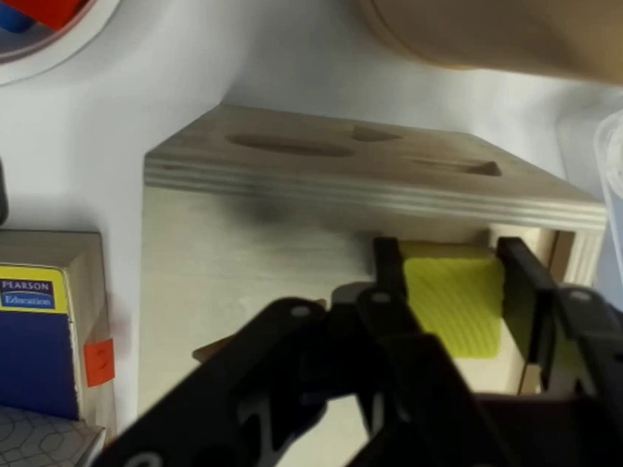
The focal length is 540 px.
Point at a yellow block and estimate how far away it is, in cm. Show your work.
Location: (454, 307)
Edges: (452, 257), (461, 358)
Span in pixels = √((461 − 452)² + (358 − 257)²) = 101 px
Real span ≈ 3.1 cm
Depth = focal length × real span / span in pixels = 540 × 3.1 / 101 = 16.6 cm
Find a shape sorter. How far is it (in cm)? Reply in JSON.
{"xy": [224, 248], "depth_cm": 16.7}
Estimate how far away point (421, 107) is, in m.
0.298
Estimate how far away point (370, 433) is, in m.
0.114
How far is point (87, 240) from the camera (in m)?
0.290
